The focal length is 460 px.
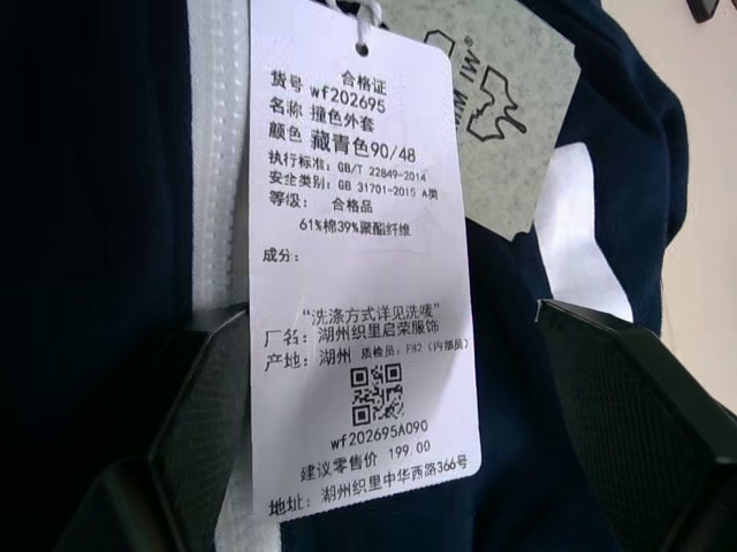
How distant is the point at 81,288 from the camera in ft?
0.25

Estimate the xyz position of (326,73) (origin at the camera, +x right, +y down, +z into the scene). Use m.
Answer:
(-0.008, -0.045, 0.100)

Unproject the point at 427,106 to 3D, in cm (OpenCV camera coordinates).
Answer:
(1.7, -4.3, 11.5)

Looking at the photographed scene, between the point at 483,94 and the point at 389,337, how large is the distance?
0.254 feet

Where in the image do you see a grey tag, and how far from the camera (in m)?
(507, 104), 0.136 m

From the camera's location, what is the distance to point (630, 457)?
68mm

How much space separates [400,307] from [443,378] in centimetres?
2.1

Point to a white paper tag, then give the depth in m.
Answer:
(357,263), 0.100 m

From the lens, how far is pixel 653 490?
0.06 metres

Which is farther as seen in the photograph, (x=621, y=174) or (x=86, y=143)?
(x=621, y=174)

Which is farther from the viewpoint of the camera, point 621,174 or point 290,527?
point 621,174

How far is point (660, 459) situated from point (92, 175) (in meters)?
0.10

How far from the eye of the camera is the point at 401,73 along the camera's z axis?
0.365 ft

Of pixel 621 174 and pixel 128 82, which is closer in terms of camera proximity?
pixel 128 82

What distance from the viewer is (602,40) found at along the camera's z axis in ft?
0.50

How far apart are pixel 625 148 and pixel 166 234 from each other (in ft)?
0.51

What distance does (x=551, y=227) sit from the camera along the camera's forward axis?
143 millimetres

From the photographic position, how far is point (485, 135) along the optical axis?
0.427 feet

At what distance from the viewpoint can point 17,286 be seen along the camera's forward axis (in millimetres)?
74
